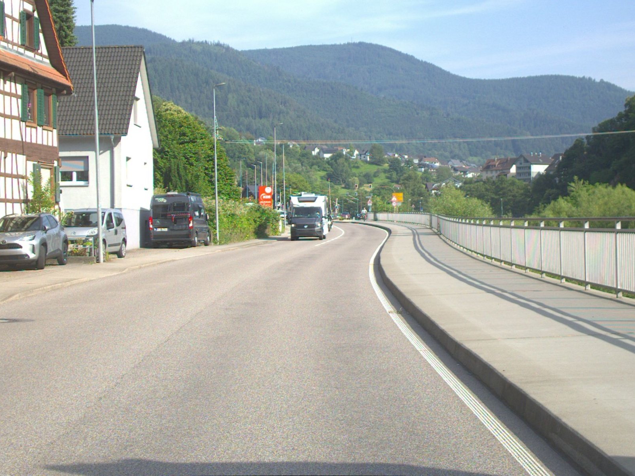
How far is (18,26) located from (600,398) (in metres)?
34.7

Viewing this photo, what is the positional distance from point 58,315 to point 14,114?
21524mm

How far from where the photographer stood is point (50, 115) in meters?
44.6

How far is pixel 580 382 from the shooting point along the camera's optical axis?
36.5 feet

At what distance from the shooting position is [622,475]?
7.31 meters

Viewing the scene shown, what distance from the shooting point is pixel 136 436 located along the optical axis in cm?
958

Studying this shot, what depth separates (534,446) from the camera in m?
9.13

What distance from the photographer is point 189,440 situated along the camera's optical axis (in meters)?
9.52

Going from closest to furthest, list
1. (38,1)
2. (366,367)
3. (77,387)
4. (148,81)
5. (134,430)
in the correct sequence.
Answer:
(134,430) → (77,387) → (366,367) → (38,1) → (148,81)

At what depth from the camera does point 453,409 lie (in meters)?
11.0

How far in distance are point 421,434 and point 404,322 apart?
10272 mm

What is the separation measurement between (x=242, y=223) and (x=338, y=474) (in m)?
66.2

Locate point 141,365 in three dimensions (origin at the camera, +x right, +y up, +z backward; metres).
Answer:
(-1.82, -1.32, -14.07)

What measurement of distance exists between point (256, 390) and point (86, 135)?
46695mm

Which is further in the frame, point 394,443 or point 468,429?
point 468,429

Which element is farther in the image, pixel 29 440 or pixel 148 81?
pixel 148 81

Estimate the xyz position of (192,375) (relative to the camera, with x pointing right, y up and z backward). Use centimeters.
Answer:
(-123, -134, -1336)

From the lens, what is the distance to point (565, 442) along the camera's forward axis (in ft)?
29.4

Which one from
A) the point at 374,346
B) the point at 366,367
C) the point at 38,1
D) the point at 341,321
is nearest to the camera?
the point at 366,367

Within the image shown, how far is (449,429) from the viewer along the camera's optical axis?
10.00 metres

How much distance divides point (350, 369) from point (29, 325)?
7.03 metres

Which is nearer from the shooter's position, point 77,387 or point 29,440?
point 29,440

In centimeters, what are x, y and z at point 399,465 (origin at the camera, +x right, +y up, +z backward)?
(51, -142, -854)
